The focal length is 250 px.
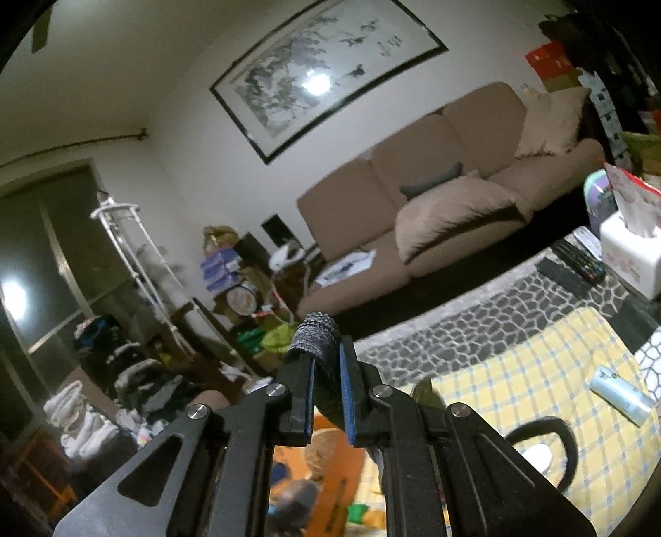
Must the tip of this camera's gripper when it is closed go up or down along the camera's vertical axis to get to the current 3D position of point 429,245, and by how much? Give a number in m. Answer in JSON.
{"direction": "up", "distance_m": 0.148}

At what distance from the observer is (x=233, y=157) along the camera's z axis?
1842 millimetres

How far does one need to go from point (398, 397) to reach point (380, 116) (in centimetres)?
179.2

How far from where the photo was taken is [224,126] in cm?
174.3

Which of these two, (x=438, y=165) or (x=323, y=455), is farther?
(x=438, y=165)

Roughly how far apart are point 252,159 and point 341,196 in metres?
0.825

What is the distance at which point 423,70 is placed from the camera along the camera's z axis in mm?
1216

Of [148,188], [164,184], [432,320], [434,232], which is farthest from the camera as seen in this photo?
[164,184]

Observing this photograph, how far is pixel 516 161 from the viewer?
3.362ft

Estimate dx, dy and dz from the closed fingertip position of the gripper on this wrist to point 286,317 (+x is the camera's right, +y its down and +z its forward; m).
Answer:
(-0.215, 0.208, 1.299)

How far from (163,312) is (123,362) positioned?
0.343 m

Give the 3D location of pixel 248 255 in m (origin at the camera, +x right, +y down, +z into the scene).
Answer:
(-0.568, -0.145, 1.844)

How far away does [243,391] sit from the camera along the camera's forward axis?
1.025 metres

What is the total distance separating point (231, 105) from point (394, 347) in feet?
6.886

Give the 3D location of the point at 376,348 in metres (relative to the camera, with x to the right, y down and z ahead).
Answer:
(0.127, 0.181, 0.602)

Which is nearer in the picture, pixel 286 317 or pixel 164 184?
pixel 286 317

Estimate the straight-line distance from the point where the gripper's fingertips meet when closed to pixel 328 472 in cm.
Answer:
25.4

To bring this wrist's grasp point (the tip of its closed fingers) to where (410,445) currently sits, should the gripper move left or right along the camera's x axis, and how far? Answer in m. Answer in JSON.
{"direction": "right", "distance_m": 0.021}

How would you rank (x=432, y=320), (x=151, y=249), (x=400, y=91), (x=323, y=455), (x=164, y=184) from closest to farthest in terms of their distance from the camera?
(x=323, y=455) → (x=432, y=320) → (x=400, y=91) → (x=151, y=249) → (x=164, y=184)

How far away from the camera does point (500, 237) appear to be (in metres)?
0.790

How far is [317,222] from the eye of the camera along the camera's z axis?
169.2 centimetres

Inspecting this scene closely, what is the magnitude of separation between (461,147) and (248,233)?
158.0 cm

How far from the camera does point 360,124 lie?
1.507m

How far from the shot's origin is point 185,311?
1.263 meters

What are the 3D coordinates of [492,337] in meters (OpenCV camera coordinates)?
(0.309, 0.116, 0.385)

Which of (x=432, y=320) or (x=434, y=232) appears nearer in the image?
(x=432, y=320)

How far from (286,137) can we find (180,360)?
162.8 centimetres
